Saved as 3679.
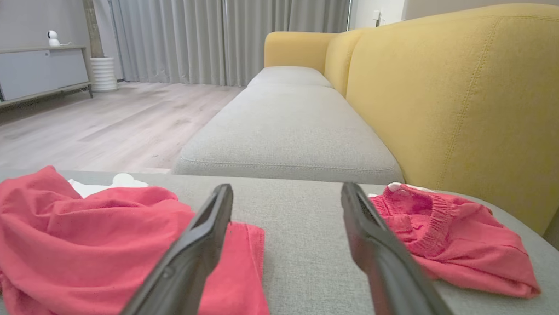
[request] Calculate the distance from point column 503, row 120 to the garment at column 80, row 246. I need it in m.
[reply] 0.637m
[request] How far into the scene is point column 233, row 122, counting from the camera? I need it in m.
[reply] 0.793m
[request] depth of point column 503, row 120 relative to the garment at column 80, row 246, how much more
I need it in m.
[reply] 0.259m
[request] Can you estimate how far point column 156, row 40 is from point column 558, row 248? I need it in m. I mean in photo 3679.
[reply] 4.133m
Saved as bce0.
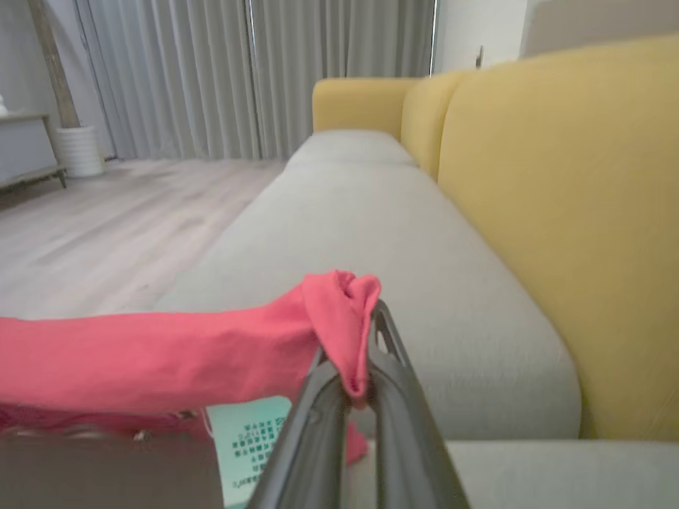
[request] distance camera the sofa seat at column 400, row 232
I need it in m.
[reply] 0.651m
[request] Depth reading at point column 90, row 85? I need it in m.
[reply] 3.238m
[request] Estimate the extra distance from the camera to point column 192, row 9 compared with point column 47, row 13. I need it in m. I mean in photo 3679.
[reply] 0.948m
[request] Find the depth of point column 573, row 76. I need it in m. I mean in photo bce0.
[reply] 0.508m
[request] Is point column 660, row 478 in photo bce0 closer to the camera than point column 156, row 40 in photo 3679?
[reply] Yes
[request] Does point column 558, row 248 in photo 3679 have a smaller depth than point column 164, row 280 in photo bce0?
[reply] Yes
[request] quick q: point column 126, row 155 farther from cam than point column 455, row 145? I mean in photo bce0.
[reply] Yes
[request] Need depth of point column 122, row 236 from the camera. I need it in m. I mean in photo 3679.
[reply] 0.228m
